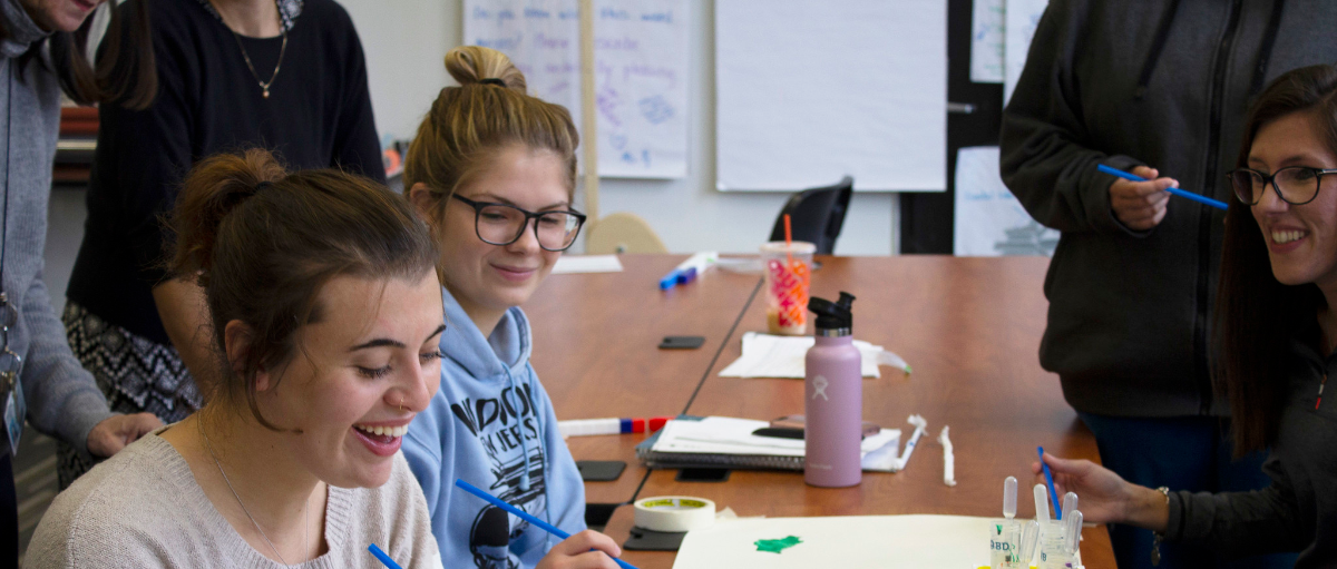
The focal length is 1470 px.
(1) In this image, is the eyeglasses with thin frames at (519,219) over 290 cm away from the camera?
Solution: no
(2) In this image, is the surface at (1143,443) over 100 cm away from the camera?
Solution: yes
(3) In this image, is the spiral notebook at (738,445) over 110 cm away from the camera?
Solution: yes
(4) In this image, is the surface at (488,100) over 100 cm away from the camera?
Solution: yes
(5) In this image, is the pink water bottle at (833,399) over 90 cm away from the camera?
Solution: yes
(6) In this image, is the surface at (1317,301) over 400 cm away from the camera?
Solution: no
